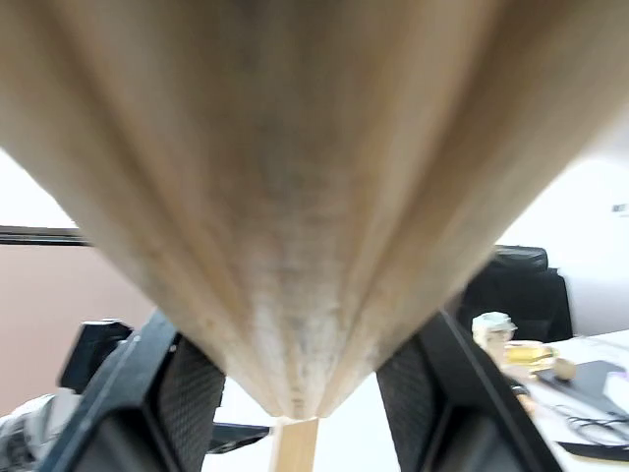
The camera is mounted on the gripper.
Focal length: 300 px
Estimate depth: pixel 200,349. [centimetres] It's 6.6 centimetres away.
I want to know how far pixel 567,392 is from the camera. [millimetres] Depth: 702 millimetres.
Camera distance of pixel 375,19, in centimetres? About 2.9 centimetres from the camera.
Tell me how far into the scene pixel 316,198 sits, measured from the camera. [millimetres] It's about 38 millimetres away.
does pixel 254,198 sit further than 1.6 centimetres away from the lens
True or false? True
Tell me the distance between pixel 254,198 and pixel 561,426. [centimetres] approx 83.7 centimetres
